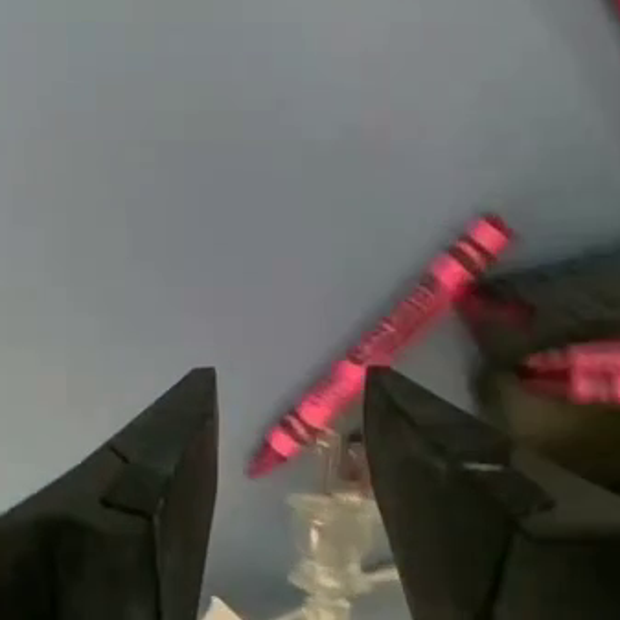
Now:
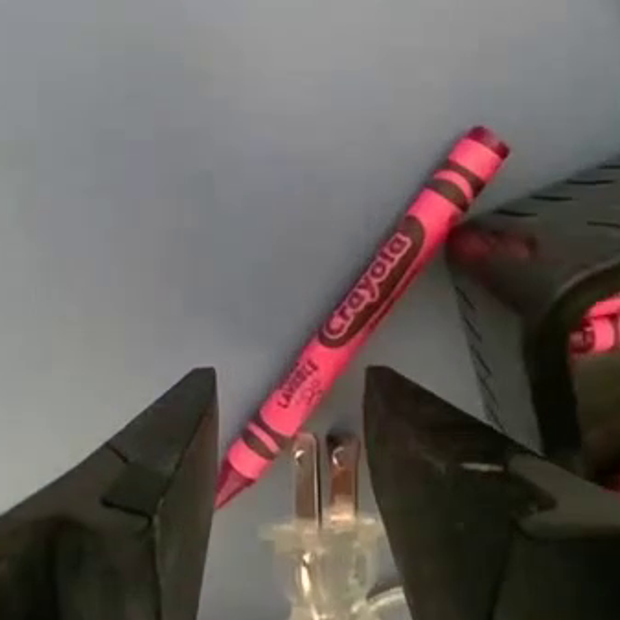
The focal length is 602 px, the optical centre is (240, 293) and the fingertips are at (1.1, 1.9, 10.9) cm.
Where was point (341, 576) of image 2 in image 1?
[344, 540]
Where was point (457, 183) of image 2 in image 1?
[471, 254]
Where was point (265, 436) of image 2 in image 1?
[299, 426]
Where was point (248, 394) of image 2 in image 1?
[283, 395]
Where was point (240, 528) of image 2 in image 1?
[268, 496]
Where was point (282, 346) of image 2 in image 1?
[318, 360]
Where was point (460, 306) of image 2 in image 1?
[468, 354]
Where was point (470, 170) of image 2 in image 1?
[482, 245]
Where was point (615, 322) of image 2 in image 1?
[597, 379]
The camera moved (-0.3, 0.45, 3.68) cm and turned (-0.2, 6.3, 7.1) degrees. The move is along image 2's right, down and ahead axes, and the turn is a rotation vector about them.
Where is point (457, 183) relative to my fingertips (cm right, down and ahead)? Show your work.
Same point in image 1: (471, 254)
Lens distortion: small
Corrected for the turn = (471, 254) rotated by (0.2, -6.3, -7.1) degrees = (392, 230)
Disparity in x = 392 − 457 = -65 px
Pixels from centre = 392 − 240 = 152 px
Depth = (focal length × move right − pixels from centre × move ahead) / disparity = (602 × (-0.3) − 152 × 3.68) / (-65) = (-180.6 − 559.36) / (-65) = -739.96 / (-65) = 11.4 cm
Right of the camera = (x − centre x) × depth / focal length = (457 − 240) × 11.4 / 602 = 4.1 cm
Down from the camera = (y − centre y) × depth / focal length = (183 − 293) × 11.4 / 602 = -2.1 cm
From the fingertips = (right, down, depth) − fingertips = (4.1, -2.1, 11.4) − (1.1, 1.9, 10.9) = (3.0, -4.0, 0.5) cm
Between the fingers? no
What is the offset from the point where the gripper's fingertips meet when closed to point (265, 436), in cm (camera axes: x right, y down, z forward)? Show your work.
Same point in image 1: (299, 426)
Lens distortion: small, but there's too little parallax to triangulate reliably
Depth by eye ≈ 12.1 cm
Right of the camera = (x − centre x) × depth / focal length = (265 − 240) × 12.1 / 602 = 0.5 cm
Down from the camera = (y − centre y) × depth / focal length = (436 − 293) × 12.1 / 602 = 2.9 cm
From the fingertips = (right, down, depth) − fingertips = (0.5, 2.9, 12.1) − (1.1, 1.9, 10.9) = (-0.6, 1.0, 1.2) cm
Between the fingers? maybe
